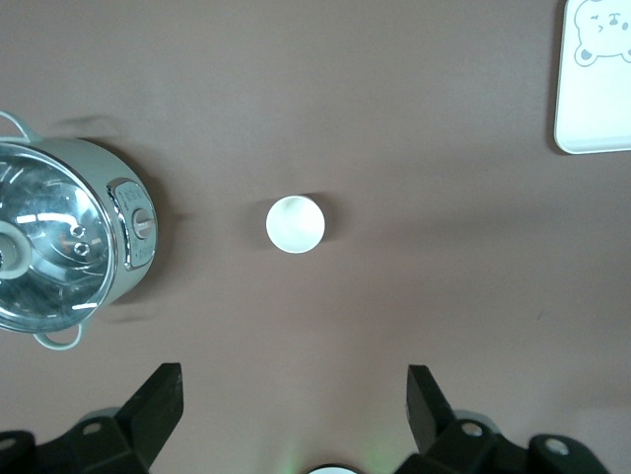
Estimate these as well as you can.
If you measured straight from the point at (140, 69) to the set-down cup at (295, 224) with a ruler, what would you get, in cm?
31.4 cm
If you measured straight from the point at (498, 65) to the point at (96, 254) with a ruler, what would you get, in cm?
62.6 cm
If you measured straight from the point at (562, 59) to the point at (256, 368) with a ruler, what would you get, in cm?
65.3 cm
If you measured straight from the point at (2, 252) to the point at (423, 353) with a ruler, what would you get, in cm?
59.3 cm
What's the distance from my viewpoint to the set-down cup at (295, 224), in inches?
20.0 in
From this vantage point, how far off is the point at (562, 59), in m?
0.517 m
